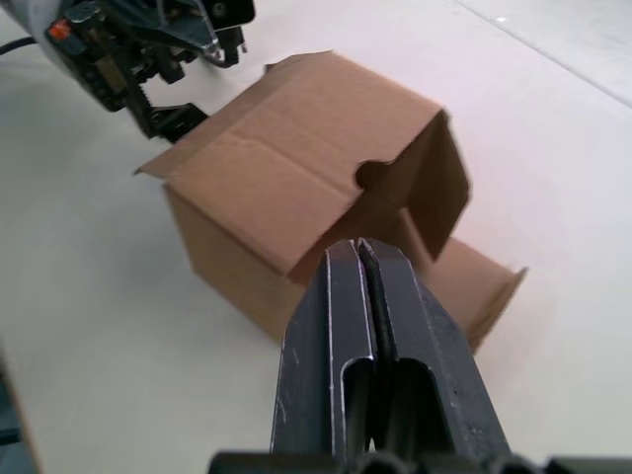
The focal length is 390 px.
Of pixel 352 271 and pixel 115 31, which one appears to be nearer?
pixel 352 271

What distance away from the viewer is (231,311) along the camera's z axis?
18.4cm

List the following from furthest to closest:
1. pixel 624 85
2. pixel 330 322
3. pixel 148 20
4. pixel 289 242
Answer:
1. pixel 624 85
2. pixel 148 20
3. pixel 289 242
4. pixel 330 322

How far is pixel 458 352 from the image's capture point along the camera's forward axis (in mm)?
62

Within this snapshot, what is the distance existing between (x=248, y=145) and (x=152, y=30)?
7.2 cm

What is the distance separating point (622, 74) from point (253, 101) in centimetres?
27.5

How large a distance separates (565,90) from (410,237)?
174 mm

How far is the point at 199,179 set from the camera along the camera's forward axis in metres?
0.144

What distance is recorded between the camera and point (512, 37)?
0.976 ft

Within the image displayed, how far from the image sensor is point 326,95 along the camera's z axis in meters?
0.162

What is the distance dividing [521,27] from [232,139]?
28.0cm

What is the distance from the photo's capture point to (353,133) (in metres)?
0.150

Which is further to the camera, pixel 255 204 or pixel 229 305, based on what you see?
pixel 229 305

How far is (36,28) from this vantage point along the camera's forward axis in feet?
0.583

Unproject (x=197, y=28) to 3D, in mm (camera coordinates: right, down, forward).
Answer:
(-52, -90, 170)

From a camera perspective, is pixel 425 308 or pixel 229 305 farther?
pixel 229 305

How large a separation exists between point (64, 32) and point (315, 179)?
0.430 feet

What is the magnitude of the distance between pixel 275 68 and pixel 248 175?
0.062m

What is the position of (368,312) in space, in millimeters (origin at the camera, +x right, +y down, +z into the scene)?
(9, 13, 65)

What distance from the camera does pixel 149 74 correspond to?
0.192 metres

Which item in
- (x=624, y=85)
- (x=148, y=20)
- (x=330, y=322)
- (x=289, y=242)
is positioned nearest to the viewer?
(x=330, y=322)

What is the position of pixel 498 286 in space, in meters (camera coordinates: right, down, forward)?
(0.089, 0.026, 0.186)

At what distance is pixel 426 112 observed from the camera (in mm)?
153
